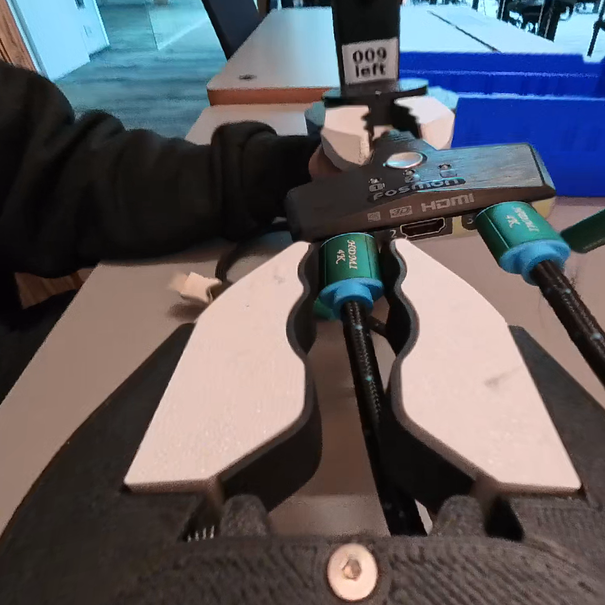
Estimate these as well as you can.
Question: Say which is more distant from the camera: the spot at pixel (137, 356) or the spot at pixel (408, 37).
Answer: The spot at pixel (408, 37)

Question: distance from camera to the spot at pixel (332, 70), in m?
Answer: 0.789m

Question: Assess if the spot at pixel (283, 35) is at a larger distance from the camera than the spot at pixel (400, 303). (yes/no)
Answer: Yes

Question: How far away from the viewer does the spot at pixel (511, 427) sit, in m?
Answer: 0.069m

Question: Where along the depth axis is the spot at pixel (541, 427), counting from the camera, in m?
Answer: 0.068m

Question: Tell me the distance between the spot at pixel (332, 70) and the spot at pixel (511, 427). Give it in m.
Answer: 0.860m

